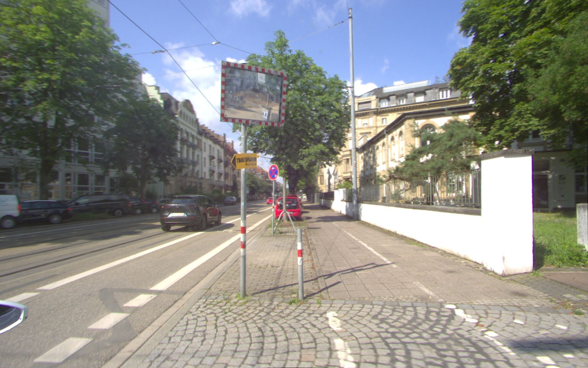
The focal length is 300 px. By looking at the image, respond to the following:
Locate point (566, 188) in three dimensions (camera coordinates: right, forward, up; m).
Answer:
(17.13, 18.96, 0.06)

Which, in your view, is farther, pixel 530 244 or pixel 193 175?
pixel 193 175

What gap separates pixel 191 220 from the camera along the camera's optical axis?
39.6 feet

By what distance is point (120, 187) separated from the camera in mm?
40750

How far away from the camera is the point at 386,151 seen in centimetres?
3192

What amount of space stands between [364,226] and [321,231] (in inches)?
92.5

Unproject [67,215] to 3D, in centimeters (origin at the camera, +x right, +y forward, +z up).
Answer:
(-1423, 1888, -158)

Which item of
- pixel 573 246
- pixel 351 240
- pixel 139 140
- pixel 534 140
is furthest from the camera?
pixel 139 140

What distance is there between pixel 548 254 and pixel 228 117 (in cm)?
602

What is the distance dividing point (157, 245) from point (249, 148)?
103 feet

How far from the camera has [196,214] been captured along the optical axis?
1227 cm

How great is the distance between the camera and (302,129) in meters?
15.6

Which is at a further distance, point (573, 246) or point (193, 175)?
point (193, 175)

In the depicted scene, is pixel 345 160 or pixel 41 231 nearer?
pixel 41 231

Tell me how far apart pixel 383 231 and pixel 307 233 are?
2722mm

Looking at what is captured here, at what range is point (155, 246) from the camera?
8398 mm

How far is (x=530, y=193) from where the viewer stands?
4.72 meters

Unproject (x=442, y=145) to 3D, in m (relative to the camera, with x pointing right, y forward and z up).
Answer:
(9.12, 18.46, 2.58)

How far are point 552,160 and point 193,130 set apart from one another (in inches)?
2315

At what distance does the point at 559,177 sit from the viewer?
19.1m

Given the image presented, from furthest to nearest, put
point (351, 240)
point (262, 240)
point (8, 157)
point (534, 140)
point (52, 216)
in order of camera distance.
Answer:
point (8, 157)
point (534, 140)
point (52, 216)
point (262, 240)
point (351, 240)

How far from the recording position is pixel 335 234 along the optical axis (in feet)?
34.3

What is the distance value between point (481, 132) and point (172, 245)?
17.2 m
